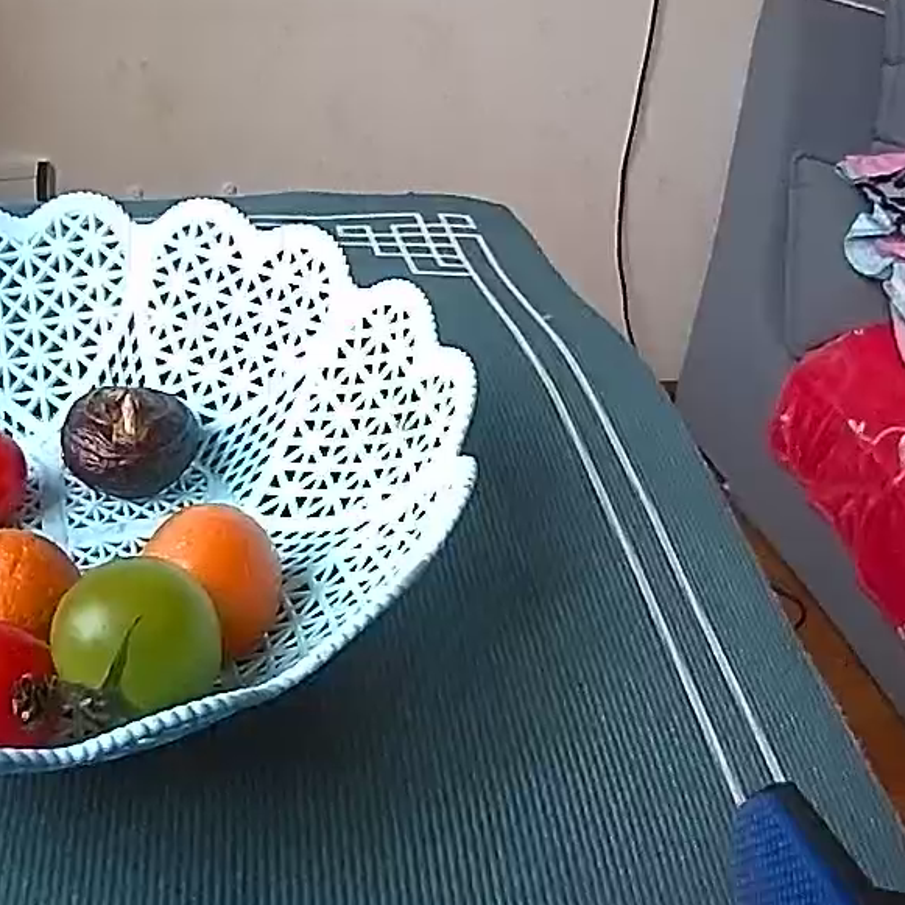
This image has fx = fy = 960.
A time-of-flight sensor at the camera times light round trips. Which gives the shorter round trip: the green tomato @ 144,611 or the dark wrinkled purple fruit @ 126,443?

the green tomato

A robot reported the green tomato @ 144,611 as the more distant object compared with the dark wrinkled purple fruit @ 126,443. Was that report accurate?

no

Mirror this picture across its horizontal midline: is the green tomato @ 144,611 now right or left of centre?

left

